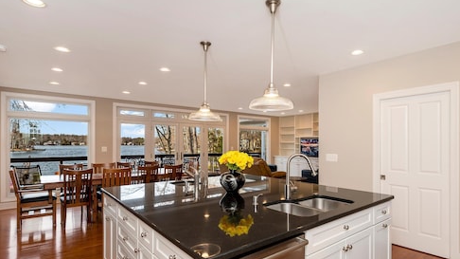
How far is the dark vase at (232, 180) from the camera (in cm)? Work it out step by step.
Edge pixels: (219, 181), (245, 181)
True size ≈ 22.3 cm
Apparent size = 245 − 219 = 26 px
Focal length ≈ 260 px
Distance from the camera = focal length × true size / apparent size = 260 × 22.3 / 26 = 223.0 cm
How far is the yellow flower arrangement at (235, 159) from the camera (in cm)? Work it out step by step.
Edge pixels: (218, 157), (253, 164)
True size ≈ 30.5 cm
Apparent size = √((253 − 218)² + (164 − 157)²) = 36 px
Distance from the camera = focal length × true size / apparent size = 260 × 30.5 / 36 = 220.3 cm
